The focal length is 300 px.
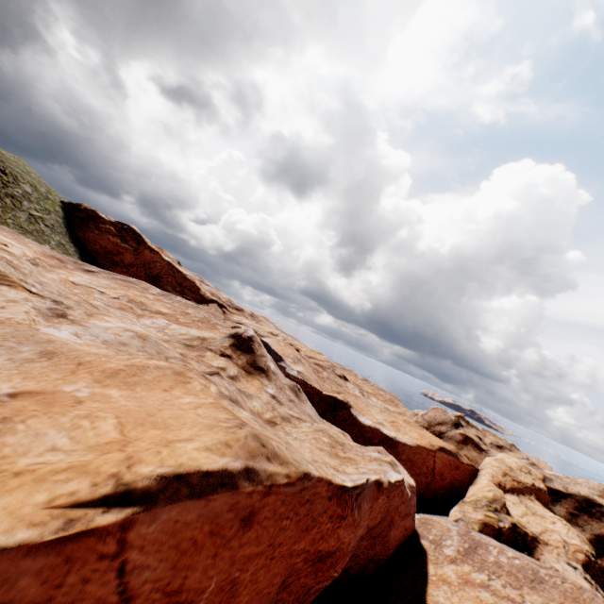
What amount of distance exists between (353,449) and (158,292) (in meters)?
26.6

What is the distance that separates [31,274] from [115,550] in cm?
1632

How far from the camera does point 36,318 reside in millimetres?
11945

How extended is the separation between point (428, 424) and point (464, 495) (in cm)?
2054

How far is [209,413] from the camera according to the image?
334 inches

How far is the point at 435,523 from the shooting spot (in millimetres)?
19859

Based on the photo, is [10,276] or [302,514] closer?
[302,514]

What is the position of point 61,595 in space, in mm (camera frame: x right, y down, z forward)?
(-3352, 4103, 4215)

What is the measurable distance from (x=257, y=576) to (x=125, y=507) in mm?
4055

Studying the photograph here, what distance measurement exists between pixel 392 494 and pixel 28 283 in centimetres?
1982

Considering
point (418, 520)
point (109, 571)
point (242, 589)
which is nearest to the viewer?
point (109, 571)

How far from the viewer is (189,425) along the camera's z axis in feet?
25.0

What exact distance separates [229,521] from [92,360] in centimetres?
675

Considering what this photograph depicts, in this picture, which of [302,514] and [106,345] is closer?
[302,514]

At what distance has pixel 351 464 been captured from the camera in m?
14.4

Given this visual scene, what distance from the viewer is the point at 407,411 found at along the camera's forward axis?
60.0m

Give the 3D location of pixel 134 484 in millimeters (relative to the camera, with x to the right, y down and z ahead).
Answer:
(-2851, 3108, 5141)

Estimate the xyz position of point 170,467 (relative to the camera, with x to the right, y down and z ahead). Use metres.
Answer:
(-2.45, 3.08, 5.62)

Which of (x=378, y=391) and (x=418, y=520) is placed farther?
(x=378, y=391)

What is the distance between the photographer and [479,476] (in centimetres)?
3000

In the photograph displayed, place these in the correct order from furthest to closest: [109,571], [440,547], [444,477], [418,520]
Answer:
[444,477] > [418,520] > [440,547] > [109,571]

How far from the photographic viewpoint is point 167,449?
6.21 metres

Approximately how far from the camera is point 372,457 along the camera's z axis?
52.8 ft
